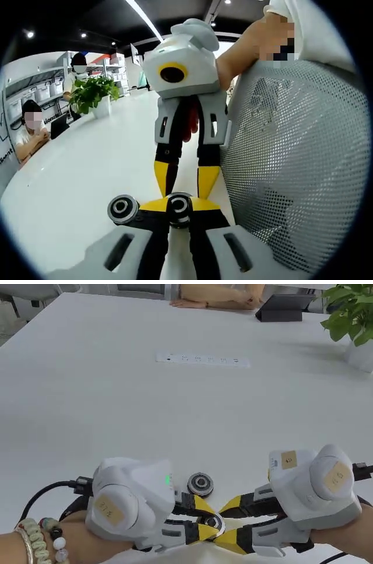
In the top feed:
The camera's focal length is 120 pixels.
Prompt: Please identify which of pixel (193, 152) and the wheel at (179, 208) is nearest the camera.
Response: wheel at (179, 208)

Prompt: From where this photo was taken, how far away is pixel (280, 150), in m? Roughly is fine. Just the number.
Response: 0.11

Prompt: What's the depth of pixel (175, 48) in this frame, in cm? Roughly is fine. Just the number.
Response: 8

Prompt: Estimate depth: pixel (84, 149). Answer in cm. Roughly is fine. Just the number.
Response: 30

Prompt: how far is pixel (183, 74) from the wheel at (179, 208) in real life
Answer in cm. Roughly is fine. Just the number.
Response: 14

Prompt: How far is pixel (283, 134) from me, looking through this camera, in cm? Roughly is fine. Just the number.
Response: 11

